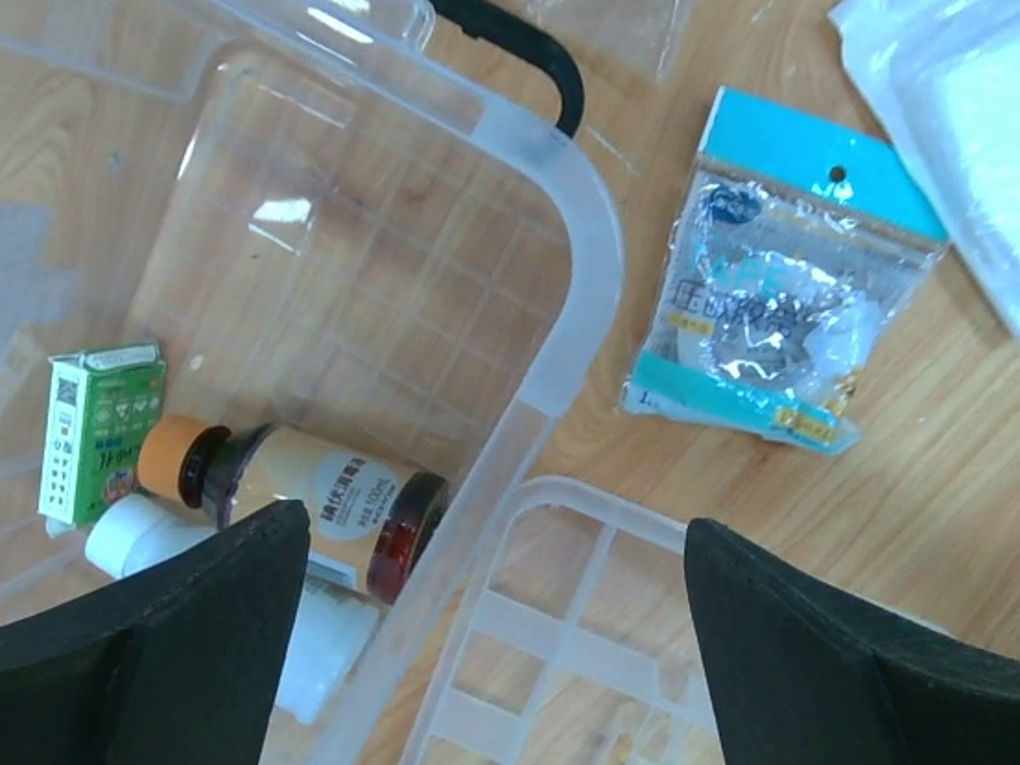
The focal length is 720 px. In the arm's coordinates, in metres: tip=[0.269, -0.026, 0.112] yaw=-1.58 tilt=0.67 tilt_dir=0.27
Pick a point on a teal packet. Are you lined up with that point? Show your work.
Teal packet: pixel (806, 238)
Going straight down, the gripper lands at: (492, 523)
Offset right in the picture ~ 0.069 m
Offset up in the picture ~ 0.062 m
Picture right, in the arm's axes = (cos(yaw), sin(yaw)) = (cos(-1.58), sin(-1.58)) = (-0.009, -1.000)
Picture up, in the arm's axes = (-sin(yaw), cos(yaw)) = (1.000, -0.009)
Move = offset right * picture right + offset up * picture up = 0.069 * (-0.009, -1.000) + 0.062 * (1.000, -0.009) = (0.061, -0.070) m
Target = tip + move = (0.269, -0.026) + (0.061, -0.070) = (0.330, -0.096) m
Distance to move = sqrt(0.061**2 + (-0.070)**2) = 0.093 m
Lined up (within 0.02 m)? 0.093 >= 0.02, so no
